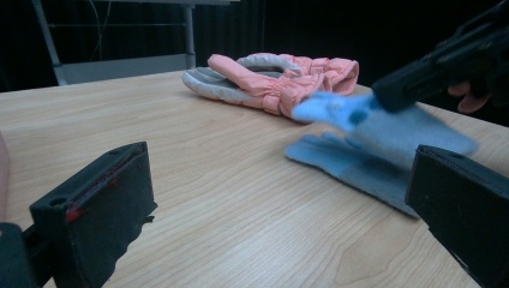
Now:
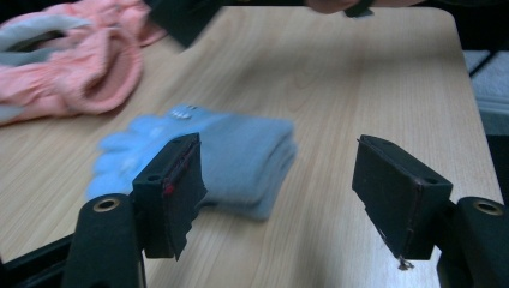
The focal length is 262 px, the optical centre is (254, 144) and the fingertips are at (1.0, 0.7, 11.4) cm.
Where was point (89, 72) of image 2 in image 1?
[306, 92]
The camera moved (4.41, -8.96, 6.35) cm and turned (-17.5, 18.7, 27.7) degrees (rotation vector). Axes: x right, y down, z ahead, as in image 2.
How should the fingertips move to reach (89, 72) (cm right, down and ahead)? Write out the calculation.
Same point in image 1: (306, 92)
Lens distortion: small
Corrected for the turn = (306, 92) rotated by (17.5, -18.7, -27.7) degrees = (168, 3)
Parallax in x = 168 - 89 = 79 px
Pixels from centre = 168 - 254 = -86 px
Depth = (focal length × move right - pixels from centre × move ahead) / parallax = (262 × 4.41 - (-86) × 6.35) / 79 = (1155.42 - (-546.1)) / 79 = 1701.52 / 79 = 21.5 cm
Right of the camera ≈ -13.7 cm
Down from the camera ≈ -6.0 cm
Offset = (right, down, depth) - fingertips = (-13.7, -6.0, 21.5) - (1.0, 0.7, 11.4) = (-14.7, -6.7, 10.1) cm
Between the fingers? no
